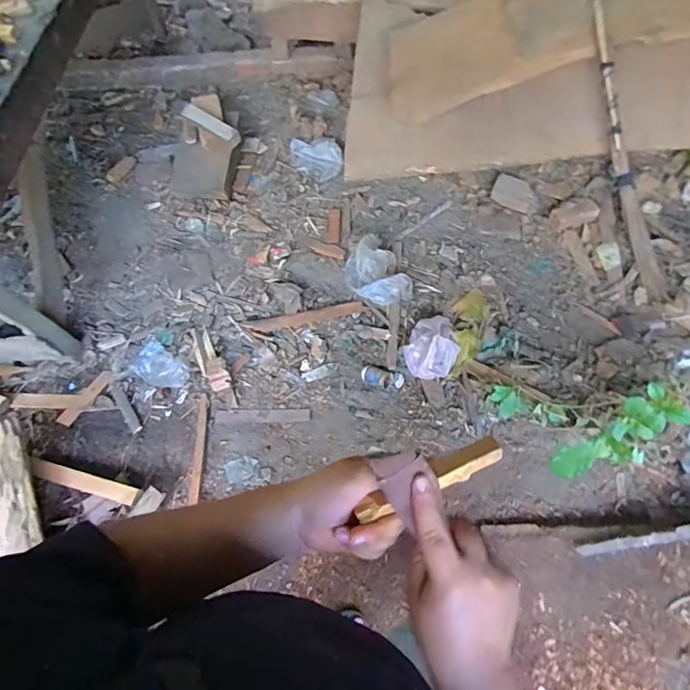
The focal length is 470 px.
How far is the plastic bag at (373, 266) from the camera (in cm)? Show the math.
Edge pixels: (352, 250), (408, 302)
Real span ~ 29.3 cm
Span in the image = sqrt((408 - 352)**2 + (302 - 250)**2) = 76 px
Depth = focal length * real span / span in the image = 470 * 29.3 / 76 = 181.2 cm
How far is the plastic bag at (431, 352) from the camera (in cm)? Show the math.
Edge pixels: (435, 316), (435, 380)
Real span ~ 22.5 cm
Span in the image = 380 - 316 = 64 px
Depth = focal length * real span / span in the image = 470 * 22.5 / 64 = 165.2 cm
